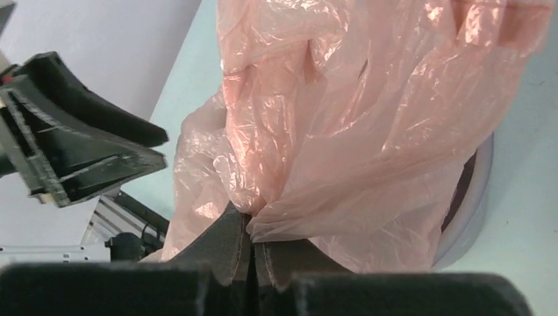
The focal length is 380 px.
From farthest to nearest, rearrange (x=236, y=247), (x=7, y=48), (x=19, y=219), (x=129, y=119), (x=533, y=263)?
(x=19, y=219)
(x=7, y=48)
(x=533, y=263)
(x=129, y=119)
(x=236, y=247)

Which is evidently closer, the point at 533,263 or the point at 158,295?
the point at 158,295

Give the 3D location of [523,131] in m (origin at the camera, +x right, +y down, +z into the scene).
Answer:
(0.302, -0.034, 0.483)

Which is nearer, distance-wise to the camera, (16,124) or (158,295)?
(158,295)

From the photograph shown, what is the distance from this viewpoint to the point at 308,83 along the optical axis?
0.115m

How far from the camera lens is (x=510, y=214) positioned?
18.36 inches

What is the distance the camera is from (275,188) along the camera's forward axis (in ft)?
0.338

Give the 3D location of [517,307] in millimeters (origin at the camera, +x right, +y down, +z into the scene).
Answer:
(19, 12, 32)

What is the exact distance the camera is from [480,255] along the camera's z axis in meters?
0.472

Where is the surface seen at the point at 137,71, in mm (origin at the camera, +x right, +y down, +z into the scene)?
(-348, -212, 902)

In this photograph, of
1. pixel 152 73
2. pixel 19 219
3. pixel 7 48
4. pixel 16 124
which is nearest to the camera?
pixel 16 124

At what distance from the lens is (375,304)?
32 mm

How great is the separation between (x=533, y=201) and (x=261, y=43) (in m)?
0.467

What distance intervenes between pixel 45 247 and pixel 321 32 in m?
0.622

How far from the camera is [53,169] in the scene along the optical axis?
27.1 cm

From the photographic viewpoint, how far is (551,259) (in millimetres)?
436

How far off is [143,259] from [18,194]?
0.347 metres

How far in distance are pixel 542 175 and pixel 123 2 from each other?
0.845 meters

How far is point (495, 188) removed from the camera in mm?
482

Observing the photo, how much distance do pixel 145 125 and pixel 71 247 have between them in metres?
0.376

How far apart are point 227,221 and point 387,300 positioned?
0.238 ft

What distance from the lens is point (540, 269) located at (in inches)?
17.24

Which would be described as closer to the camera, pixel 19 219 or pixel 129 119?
pixel 129 119
